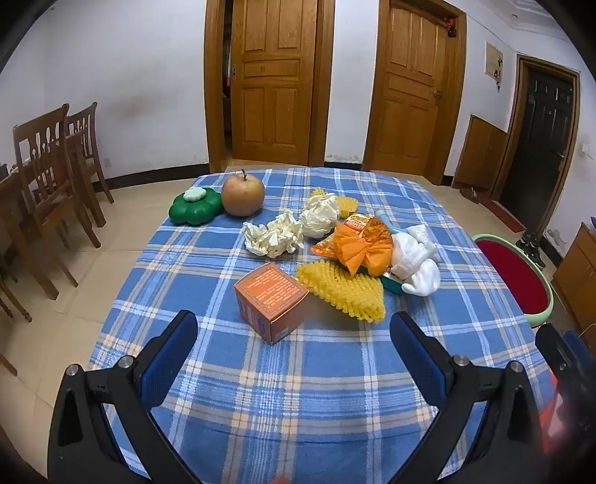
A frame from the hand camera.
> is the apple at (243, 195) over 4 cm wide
yes
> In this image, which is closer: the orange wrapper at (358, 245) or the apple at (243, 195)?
orange wrapper
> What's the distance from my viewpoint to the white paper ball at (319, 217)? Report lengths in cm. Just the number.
28.6
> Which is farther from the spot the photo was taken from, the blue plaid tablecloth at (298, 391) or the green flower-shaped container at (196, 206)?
green flower-shaped container
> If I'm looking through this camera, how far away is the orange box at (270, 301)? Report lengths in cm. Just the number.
17.4
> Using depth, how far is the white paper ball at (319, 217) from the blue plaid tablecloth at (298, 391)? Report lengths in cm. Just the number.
20.1
